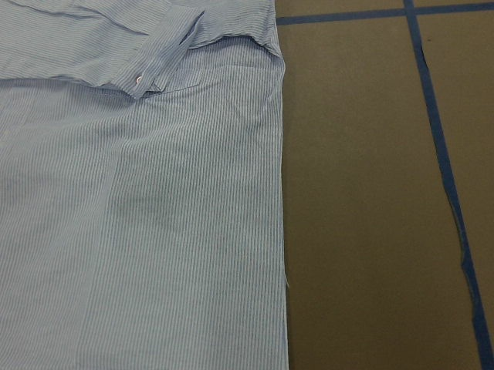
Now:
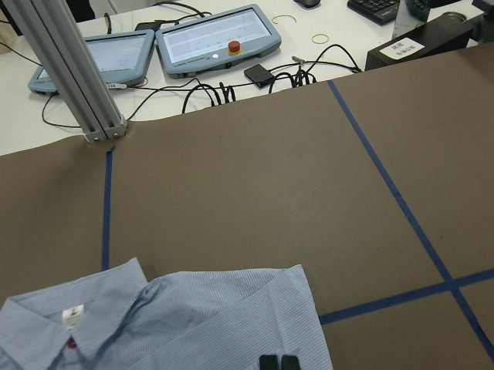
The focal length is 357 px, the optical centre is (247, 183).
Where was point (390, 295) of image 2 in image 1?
[340, 12]
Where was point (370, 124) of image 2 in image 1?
out of view
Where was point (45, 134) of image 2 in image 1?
out of view
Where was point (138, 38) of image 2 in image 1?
out of view
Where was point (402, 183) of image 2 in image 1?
out of view
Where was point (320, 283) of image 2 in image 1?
out of view
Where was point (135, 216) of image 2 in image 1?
out of view
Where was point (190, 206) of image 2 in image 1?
out of view
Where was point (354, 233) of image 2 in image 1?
out of view
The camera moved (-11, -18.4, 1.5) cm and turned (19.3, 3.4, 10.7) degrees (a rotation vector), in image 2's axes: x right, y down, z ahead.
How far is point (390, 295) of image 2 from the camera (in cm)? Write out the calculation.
Match in image 1: (340, 12)
Lens distortion: small
With the camera's turn undone = (340, 12) rotated by (-19.3, -3.4, -10.7) degrees = (291, 134)
Shift in y = 134 - 295 = -161 px
Pixels from centre = 134 - 183 = -49 px
Depth = (focal length * move down - pixels from centre * move ahead) / shift = (357 * (-18.4) - (-49) * 1.5) / (-161) = (-6568.8 - (-73.5)) / (-161) = -6495.3 / (-161) = 40.3 cm
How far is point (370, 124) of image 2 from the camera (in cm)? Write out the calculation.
Match in image 1: out of view, so can't triangulate
Depth by eye ≈ 57.1 cm
